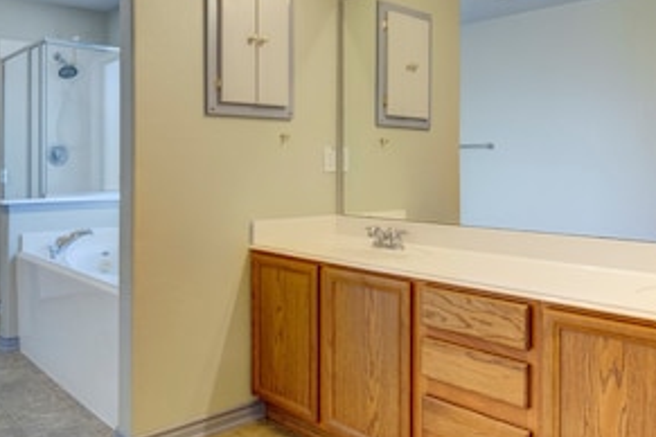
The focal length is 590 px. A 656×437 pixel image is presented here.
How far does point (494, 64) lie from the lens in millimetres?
2423

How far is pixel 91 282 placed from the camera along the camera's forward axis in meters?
2.52

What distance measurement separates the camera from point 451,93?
254 cm

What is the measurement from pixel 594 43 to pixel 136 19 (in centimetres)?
162

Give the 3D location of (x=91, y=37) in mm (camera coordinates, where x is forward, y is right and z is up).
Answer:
(4462, -1945, 1486)

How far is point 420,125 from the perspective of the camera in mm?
2661

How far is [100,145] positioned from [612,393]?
11.7 ft

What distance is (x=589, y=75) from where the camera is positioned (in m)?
2.26

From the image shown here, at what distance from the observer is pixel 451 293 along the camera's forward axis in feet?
6.28

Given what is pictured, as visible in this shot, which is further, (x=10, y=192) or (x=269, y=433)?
(x=10, y=192)

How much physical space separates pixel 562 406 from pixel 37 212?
2924mm

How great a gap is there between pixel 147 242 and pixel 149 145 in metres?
0.37

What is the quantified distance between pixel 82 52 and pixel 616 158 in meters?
3.36

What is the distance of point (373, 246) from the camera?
2547mm

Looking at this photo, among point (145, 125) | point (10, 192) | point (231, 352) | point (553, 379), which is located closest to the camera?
point (553, 379)

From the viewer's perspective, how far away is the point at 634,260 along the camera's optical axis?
2.08 m

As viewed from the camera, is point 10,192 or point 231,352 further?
point 10,192

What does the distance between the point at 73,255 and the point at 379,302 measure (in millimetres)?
2034

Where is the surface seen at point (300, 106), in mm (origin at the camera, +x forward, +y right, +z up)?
(2656, -143, 510)

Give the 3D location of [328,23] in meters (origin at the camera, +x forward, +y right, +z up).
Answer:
(2.73, -0.02, 0.91)

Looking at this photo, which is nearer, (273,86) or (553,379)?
(553,379)

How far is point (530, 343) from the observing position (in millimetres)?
1761

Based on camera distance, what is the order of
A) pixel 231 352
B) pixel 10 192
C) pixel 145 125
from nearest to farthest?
pixel 145 125 < pixel 231 352 < pixel 10 192
